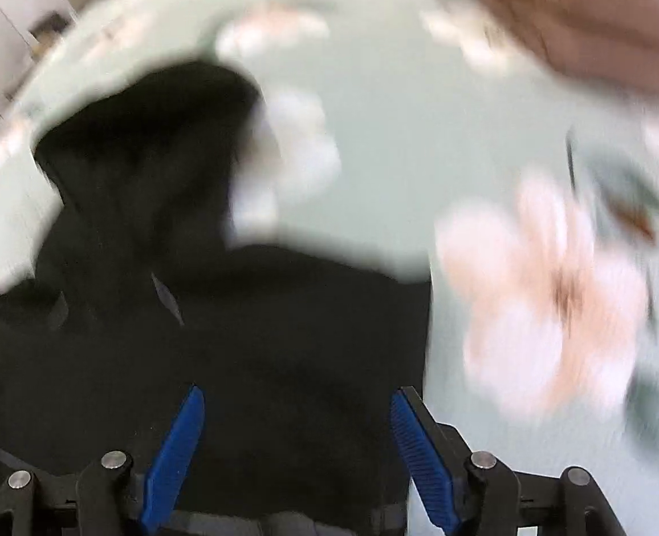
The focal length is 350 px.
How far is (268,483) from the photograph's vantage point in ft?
0.603

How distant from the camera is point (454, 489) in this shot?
0.214 ft

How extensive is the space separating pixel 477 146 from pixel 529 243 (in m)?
0.111

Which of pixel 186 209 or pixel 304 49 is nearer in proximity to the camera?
pixel 186 209

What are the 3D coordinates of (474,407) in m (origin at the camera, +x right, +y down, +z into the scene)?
(0.104, 0.095, 0.218)

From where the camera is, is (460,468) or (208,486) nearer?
(460,468)

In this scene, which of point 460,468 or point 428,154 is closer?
point 460,468

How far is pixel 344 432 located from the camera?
197mm

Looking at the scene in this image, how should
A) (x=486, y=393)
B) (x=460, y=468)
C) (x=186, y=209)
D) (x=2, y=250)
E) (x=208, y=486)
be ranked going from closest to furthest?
(x=460, y=468) < (x=208, y=486) < (x=486, y=393) < (x=186, y=209) < (x=2, y=250)

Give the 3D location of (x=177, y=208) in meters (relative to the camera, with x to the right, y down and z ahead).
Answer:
(-0.127, -0.052, 0.273)

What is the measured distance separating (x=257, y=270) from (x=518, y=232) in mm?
218

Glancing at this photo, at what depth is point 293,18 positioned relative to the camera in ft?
1.528

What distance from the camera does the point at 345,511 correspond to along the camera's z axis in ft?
0.574

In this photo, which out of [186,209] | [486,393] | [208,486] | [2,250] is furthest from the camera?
[2,250]

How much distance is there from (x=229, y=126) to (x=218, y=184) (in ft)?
0.177

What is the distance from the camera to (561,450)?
0.637ft

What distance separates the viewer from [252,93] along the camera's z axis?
28.0cm

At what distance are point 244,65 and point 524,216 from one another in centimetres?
38.9

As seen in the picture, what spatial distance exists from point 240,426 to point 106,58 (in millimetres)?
769

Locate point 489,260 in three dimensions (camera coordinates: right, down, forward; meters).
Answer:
(0.130, -0.008, 0.263)

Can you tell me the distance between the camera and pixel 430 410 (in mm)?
221

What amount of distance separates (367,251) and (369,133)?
13.2 cm

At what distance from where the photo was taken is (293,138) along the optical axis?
0.337 metres
